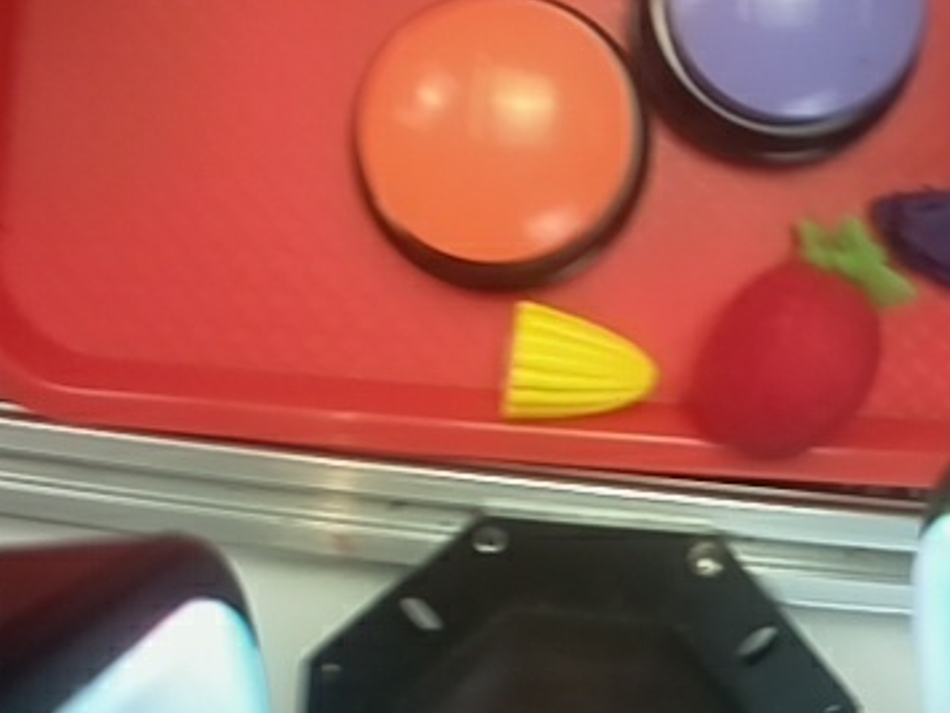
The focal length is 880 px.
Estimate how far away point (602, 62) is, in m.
0.239
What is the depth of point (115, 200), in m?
0.257
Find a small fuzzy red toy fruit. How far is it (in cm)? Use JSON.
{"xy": [791, 355], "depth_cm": 23.0}
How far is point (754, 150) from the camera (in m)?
0.259
